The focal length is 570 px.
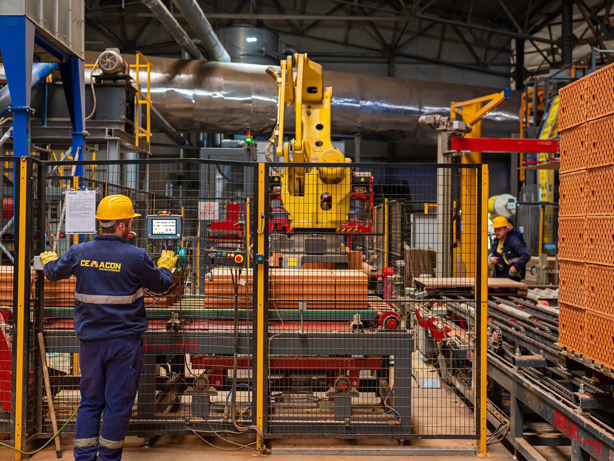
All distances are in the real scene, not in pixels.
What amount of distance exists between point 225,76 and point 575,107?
10.2 meters

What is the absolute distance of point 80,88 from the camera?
731 cm

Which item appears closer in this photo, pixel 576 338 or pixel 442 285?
pixel 576 338

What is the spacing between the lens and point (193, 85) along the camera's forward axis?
12.9m

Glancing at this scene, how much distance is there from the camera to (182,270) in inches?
192

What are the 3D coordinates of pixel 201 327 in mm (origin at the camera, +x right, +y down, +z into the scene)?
(-866, 802, 4694)

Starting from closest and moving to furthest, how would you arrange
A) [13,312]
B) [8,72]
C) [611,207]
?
[611,207] → [13,312] → [8,72]

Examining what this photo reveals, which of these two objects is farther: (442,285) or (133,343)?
(442,285)

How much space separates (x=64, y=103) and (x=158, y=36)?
1222 centimetres

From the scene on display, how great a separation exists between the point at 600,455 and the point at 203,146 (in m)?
16.5

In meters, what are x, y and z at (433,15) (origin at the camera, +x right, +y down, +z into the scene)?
(4.42, -7.49, 19.76)

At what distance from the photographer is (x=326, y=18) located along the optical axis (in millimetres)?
17400

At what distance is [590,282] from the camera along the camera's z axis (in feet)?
12.0

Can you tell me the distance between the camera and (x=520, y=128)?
14.8 meters

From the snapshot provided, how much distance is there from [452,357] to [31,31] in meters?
5.33

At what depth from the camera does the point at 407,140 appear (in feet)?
49.8

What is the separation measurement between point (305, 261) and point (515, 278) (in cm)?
450

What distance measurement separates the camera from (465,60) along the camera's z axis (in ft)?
69.8

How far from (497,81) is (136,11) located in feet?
43.3

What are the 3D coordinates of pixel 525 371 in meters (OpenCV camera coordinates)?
(1.92, 1.23, 4.97)

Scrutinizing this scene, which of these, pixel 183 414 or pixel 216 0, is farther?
pixel 216 0

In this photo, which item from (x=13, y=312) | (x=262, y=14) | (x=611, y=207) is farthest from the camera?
(x=262, y=14)

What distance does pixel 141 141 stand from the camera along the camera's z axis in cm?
1054
